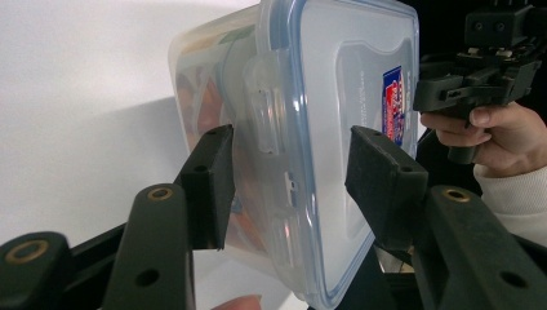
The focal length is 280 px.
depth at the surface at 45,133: 4.5 inches
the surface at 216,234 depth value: 3.3 inches
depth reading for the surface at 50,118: 4.6 inches
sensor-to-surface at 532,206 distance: 11.8 inches
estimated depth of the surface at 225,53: 4.4 inches
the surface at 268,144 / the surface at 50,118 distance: 3.7 inches
